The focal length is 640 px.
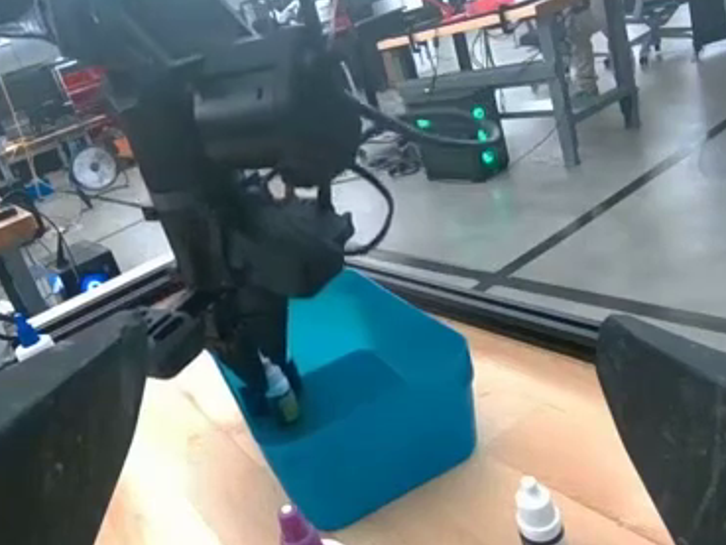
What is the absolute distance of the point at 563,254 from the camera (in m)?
2.446

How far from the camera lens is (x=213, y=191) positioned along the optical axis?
0.352 meters

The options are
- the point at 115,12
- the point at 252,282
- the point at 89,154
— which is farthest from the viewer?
the point at 89,154

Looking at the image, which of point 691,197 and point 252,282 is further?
point 691,197

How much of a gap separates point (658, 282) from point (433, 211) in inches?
53.58

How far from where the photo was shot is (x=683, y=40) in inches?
167.42

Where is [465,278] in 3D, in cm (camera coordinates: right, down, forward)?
(38.8, 2.0, 250.7)

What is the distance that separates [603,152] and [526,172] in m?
0.388

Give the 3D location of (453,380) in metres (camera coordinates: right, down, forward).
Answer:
(0.049, 0.059, 0.358)

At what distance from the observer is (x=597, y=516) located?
313mm

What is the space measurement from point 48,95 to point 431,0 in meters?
2.578

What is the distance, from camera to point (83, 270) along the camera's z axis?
2568 millimetres

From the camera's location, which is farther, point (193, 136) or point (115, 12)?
point (193, 136)

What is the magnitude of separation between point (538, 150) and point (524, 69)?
0.553 m

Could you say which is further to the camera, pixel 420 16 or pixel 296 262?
pixel 420 16

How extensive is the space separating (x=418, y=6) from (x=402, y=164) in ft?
2.958

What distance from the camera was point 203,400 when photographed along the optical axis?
51.7cm

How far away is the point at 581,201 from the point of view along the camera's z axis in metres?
2.857

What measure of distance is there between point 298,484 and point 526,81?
324.7 centimetres

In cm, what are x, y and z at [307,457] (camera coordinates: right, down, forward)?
(-3.0, 9.7, 33.7)

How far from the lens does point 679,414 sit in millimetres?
90

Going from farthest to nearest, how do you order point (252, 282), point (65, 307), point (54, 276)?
point (54, 276) > point (65, 307) > point (252, 282)

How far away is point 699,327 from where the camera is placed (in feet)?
5.995
